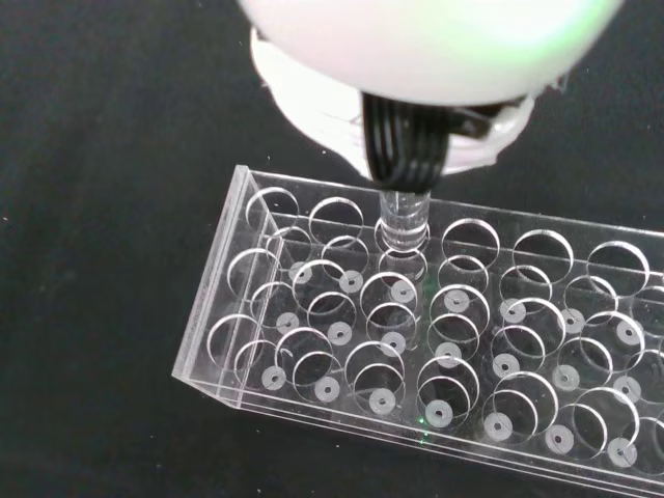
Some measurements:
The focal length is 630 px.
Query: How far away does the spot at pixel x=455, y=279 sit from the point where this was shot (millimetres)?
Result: The z-distance from the camera to the spot at pixel x=455, y=279 is 279 millimeters.
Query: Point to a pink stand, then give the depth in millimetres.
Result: I can't see the pink stand here.
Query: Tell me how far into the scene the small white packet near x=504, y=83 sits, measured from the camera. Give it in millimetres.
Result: I don't see the small white packet anywhere in the frame.
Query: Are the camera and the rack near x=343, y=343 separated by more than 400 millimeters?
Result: no
